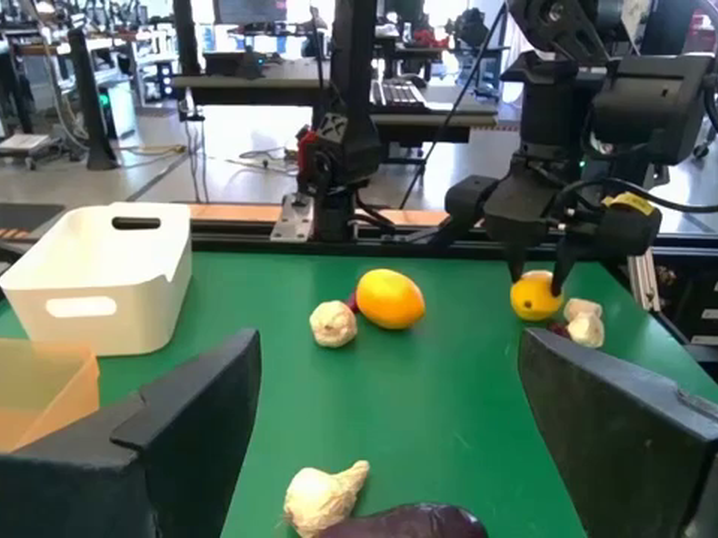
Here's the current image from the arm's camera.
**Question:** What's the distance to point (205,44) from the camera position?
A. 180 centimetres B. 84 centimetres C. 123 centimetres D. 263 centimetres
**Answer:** C

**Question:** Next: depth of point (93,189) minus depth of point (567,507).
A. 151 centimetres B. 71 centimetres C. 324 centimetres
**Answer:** C

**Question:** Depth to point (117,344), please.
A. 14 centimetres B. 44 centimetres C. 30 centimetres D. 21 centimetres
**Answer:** B

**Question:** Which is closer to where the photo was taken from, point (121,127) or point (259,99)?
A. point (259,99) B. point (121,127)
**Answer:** A

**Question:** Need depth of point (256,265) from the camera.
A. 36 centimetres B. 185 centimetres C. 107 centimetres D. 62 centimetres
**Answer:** D

